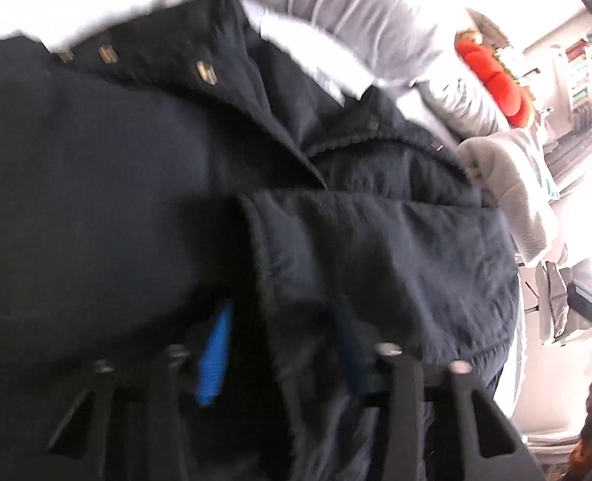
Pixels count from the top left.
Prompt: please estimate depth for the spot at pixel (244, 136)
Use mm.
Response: 133mm

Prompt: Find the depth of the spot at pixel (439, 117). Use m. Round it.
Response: 0.47m

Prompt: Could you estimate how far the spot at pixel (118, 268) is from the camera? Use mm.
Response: 84mm

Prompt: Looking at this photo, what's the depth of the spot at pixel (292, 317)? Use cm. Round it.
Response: 11cm

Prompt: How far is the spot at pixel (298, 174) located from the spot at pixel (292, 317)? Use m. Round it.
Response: 0.08m

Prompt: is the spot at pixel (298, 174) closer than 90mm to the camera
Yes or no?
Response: No

